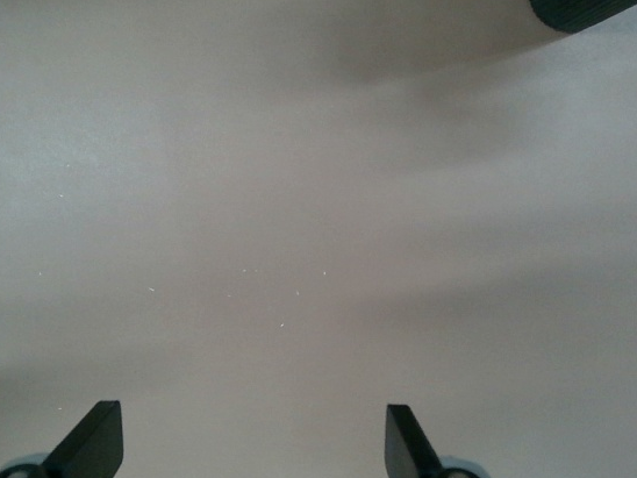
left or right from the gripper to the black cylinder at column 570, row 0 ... Right
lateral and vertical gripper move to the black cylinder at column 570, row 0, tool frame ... 262 mm right / 253 mm up
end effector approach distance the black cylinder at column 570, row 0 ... 257 mm
